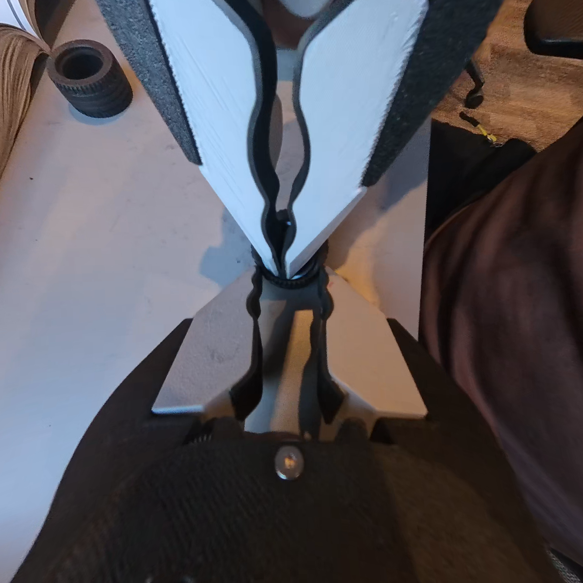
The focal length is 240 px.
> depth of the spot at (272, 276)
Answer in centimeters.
approx. 13.8 cm
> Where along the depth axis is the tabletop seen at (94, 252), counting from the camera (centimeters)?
approx. 15.4 cm
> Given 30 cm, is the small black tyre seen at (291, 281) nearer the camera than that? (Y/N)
Y
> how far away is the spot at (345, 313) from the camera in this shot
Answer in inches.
approx. 3.8 in
